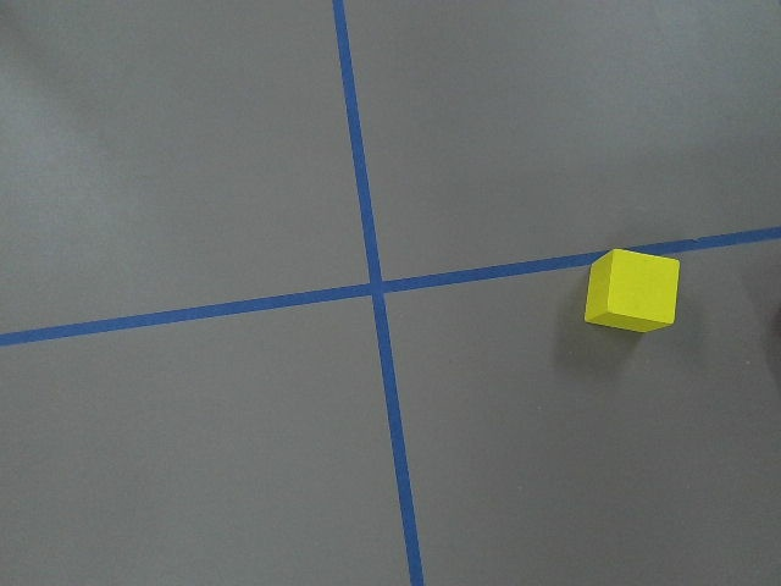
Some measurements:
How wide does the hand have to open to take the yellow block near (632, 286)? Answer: Something like 65 millimeters.
